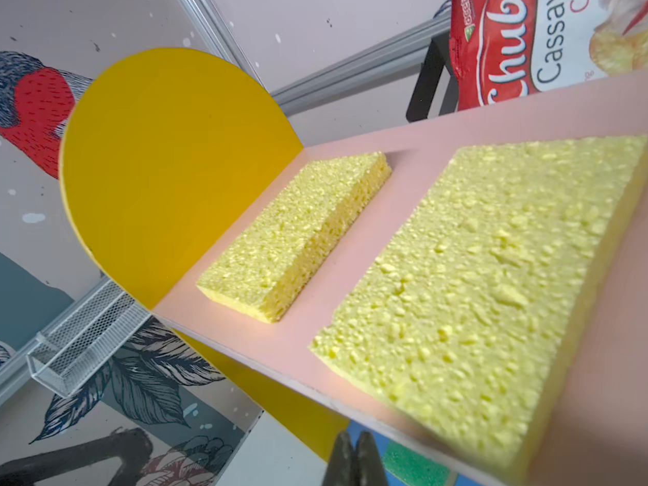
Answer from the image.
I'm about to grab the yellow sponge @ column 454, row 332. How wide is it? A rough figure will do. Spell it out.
Seven centimetres
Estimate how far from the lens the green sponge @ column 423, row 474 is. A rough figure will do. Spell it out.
Thirty-three centimetres
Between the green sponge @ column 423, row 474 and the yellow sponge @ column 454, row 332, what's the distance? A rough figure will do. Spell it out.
Twenty-nine centimetres
